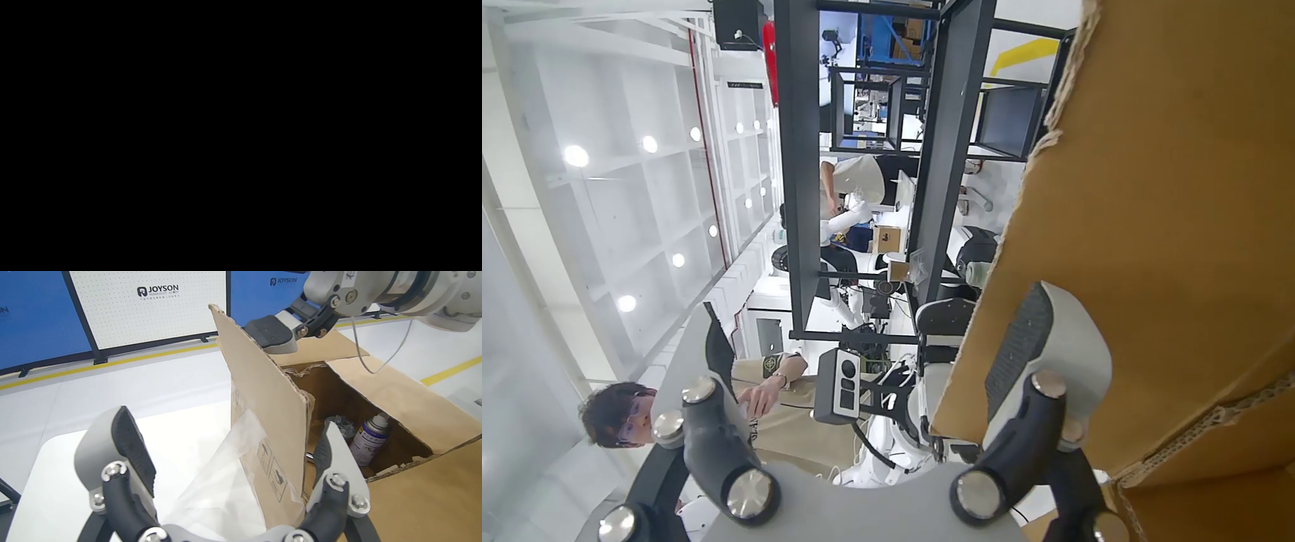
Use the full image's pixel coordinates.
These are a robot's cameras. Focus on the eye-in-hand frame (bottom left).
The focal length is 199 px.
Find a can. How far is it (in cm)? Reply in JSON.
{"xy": [370, 438], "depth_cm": 33.0}
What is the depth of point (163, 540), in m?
0.06
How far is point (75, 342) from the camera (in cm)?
185.9
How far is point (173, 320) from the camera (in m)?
2.12
